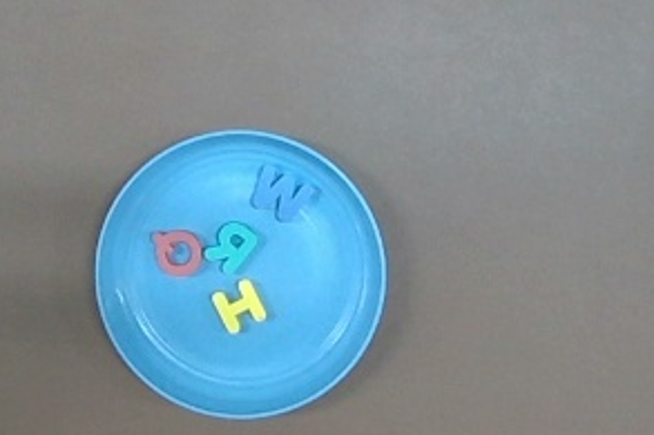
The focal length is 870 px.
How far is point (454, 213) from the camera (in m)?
0.605
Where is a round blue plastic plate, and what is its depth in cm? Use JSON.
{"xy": [239, 246], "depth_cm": 60.2}
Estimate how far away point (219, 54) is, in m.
0.603
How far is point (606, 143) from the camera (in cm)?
60.0
